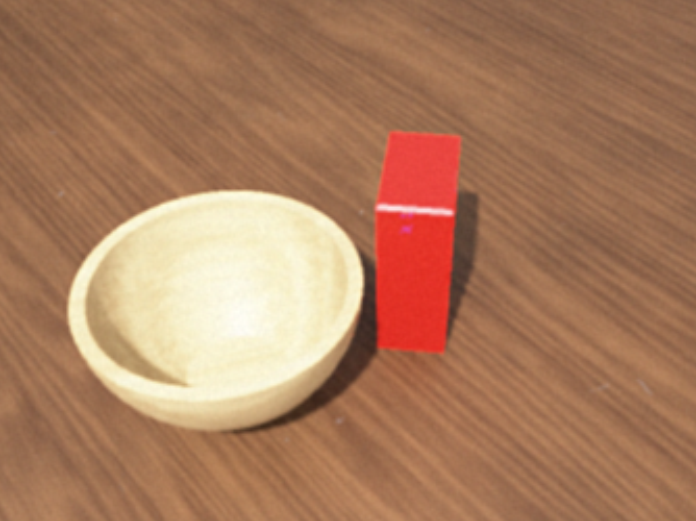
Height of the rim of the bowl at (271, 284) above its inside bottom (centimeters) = 3.9
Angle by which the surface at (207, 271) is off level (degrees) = 59
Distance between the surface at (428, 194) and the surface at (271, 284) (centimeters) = 6.6
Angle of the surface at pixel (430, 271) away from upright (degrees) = 0
